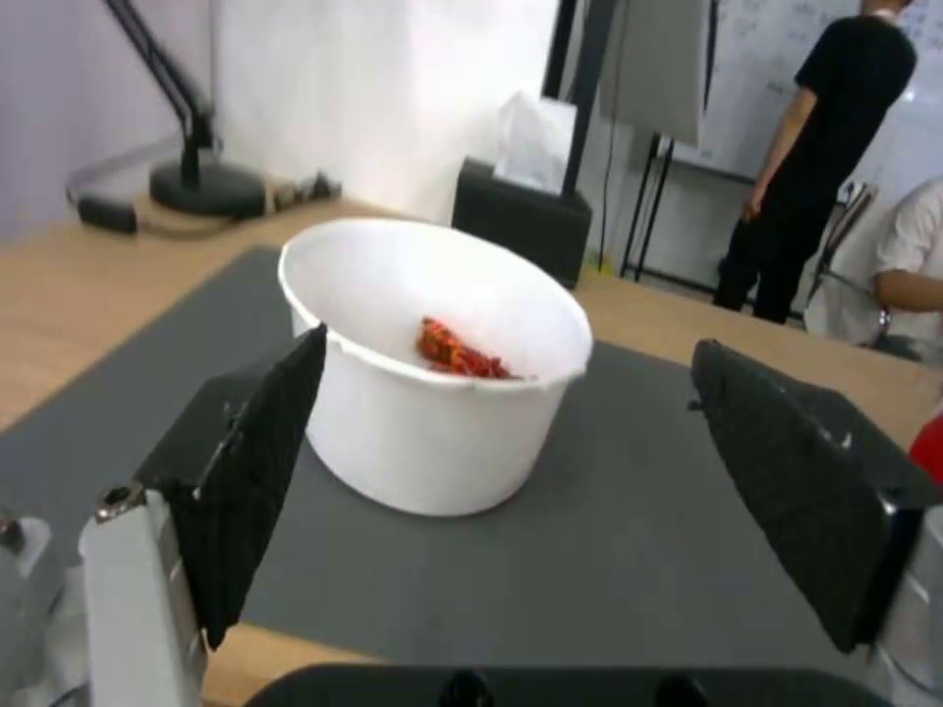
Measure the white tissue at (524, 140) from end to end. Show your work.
True span ≈ 10.4 cm
Edges: (500, 135), (569, 149)
Span in pixels = √((569 - 500)² + (149 - 135)²) = 70 px
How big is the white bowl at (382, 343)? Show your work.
True span ≈ 18.8 cm
Edges: (284, 292), (547, 431)
Span in pixels = √((547 - 284)² + (431 - 292)²) = 297 px
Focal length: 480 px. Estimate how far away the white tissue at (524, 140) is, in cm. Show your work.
Depth = focal length × true span / span in pixels = 480 × 10.4 / 70 = 71.3 cm
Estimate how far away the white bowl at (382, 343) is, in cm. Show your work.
Depth = focal length × true span / span in pixels = 480 × 18.8 / 297 = 30.4 cm
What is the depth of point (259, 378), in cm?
10.0
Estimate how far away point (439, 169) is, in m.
0.82
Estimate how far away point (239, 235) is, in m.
0.61
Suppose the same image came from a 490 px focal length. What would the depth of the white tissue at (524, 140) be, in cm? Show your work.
Depth = focal length × true span / span in pixels = 490 × 10.4 / 70 = 72.8 cm
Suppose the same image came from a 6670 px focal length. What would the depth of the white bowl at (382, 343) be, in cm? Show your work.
Depth = focal length × true span / span in pixels = 6670 × 18.8 / 297 = 422.2 cm
